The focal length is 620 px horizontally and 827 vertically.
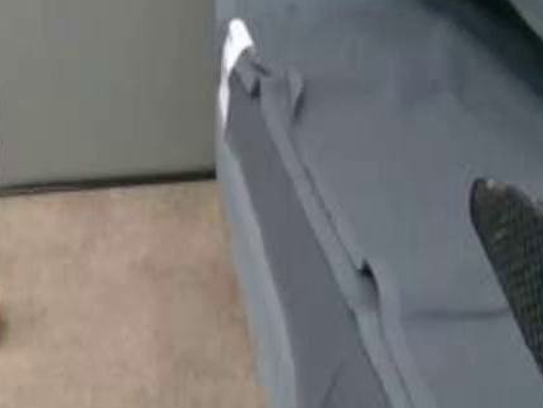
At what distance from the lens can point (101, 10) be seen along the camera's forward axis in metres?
1.036

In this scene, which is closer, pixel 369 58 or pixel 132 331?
pixel 369 58

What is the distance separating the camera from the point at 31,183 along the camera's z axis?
1.128 m

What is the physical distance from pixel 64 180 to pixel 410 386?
952 millimetres

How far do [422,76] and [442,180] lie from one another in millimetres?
180

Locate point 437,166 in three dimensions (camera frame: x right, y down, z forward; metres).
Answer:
(0.108, -0.019, 0.451)

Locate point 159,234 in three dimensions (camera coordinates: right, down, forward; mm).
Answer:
(-194, 39, 1054)

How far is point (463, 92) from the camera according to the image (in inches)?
22.65

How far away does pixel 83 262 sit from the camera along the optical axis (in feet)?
3.176

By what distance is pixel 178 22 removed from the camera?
3.531ft

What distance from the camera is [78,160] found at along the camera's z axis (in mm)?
1133

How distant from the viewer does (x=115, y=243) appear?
3.349 feet

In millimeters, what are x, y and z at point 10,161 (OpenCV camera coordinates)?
(-489, -60, 1103)

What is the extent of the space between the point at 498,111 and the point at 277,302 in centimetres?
22.0

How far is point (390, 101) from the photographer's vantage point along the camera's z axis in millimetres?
543

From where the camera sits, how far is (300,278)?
437mm

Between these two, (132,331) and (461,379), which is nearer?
(461,379)

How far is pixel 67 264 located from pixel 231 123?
17.56 inches

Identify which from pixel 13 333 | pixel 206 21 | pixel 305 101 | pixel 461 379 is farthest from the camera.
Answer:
pixel 206 21

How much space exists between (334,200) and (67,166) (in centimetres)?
83.1

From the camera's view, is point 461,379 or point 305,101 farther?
point 305,101

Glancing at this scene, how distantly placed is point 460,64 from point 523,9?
0.200 ft

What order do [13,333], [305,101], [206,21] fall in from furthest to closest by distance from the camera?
1. [206,21]
2. [13,333]
3. [305,101]
